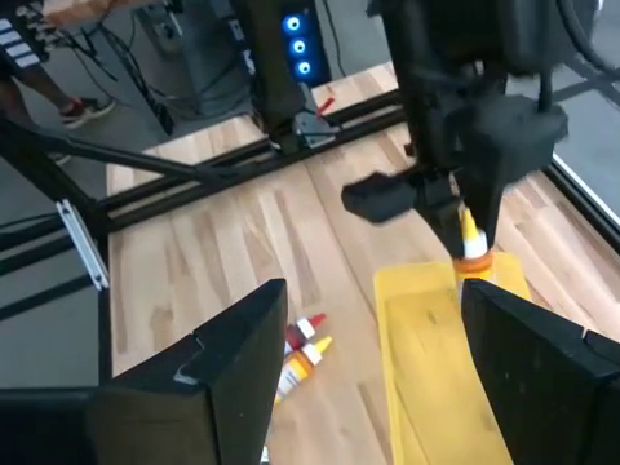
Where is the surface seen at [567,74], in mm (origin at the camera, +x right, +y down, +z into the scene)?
(1264, -777, 1936)

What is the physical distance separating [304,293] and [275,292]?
0.531 meters

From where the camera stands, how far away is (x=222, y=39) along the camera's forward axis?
2.340 meters

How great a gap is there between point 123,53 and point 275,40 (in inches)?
52.71

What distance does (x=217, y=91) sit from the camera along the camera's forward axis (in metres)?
2.097

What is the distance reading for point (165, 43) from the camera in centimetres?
243.2

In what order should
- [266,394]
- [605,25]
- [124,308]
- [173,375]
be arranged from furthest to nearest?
[605,25], [124,308], [266,394], [173,375]

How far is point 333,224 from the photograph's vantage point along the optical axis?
68.3cm

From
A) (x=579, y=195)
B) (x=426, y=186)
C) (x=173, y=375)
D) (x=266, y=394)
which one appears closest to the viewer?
(x=173, y=375)

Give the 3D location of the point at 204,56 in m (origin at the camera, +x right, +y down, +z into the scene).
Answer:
(-0.559, -0.944, 2.277)

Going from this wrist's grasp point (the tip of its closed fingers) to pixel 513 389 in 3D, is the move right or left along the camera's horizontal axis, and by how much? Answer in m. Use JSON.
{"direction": "right", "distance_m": 0.023}

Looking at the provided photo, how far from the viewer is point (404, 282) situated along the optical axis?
0.568 metres

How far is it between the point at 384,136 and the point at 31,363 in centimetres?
162.1

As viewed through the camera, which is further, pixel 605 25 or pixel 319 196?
pixel 605 25

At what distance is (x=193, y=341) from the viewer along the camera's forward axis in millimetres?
74

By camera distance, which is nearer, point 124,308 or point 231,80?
point 124,308

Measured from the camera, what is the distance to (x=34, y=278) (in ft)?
6.228

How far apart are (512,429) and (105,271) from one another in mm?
745

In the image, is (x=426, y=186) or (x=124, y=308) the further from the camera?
(x=124, y=308)

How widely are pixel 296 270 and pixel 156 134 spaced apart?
1630mm

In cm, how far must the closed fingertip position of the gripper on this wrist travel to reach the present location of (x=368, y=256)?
53.2

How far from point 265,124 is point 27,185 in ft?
6.937

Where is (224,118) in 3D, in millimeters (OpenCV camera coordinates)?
(-391, -527, 1961)

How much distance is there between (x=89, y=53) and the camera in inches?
64.82

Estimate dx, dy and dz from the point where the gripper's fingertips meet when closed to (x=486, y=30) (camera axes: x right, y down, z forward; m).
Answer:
(0.072, -0.122, 0.100)

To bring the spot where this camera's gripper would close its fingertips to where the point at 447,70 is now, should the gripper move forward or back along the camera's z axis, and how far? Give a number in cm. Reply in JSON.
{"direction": "forward", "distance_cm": 15.2}

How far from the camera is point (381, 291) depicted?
0.578 m
